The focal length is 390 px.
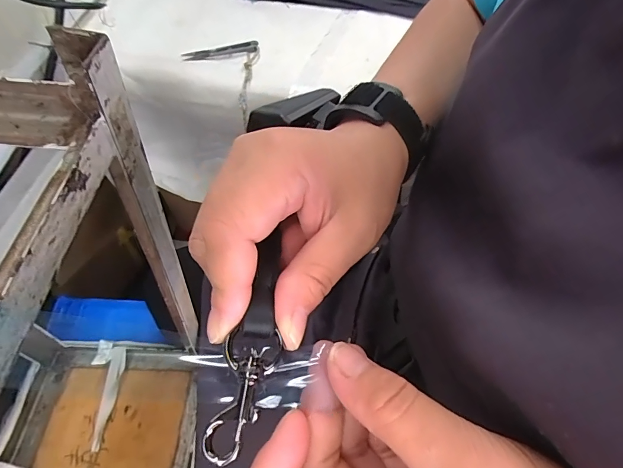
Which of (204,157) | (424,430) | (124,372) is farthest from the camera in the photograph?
(204,157)

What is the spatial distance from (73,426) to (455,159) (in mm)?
608

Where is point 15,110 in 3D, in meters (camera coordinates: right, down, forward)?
(-0.160, -0.067, 0.214)

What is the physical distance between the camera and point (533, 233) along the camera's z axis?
5.27 inches

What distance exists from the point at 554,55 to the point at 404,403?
141mm

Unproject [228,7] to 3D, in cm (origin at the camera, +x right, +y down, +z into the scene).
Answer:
(-14.2, -39.0, 66.6)

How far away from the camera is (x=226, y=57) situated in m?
0.560

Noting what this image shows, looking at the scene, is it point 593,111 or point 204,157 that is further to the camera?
point 204,157

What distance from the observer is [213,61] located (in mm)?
554

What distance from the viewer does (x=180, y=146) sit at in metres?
0.647

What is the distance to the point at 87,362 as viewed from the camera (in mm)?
591

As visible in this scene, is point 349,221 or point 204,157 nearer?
point 349,221

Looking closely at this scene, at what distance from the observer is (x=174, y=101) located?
548 mm

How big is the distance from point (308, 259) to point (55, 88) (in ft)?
0.525

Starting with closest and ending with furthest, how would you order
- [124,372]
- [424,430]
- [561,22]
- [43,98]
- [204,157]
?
[424,430] < [561,22] < [43,98] < [124,372] < [204,157]

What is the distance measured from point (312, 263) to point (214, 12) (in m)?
0.632

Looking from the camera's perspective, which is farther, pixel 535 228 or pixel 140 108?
pixel 140 108

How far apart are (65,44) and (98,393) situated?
53.2 centimetres

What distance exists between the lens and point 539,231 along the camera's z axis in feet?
0.434

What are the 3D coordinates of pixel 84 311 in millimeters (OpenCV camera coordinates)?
(-367, 125, 645)

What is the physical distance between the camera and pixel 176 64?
0.552 metres

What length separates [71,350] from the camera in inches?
23.29

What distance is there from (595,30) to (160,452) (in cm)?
61.8
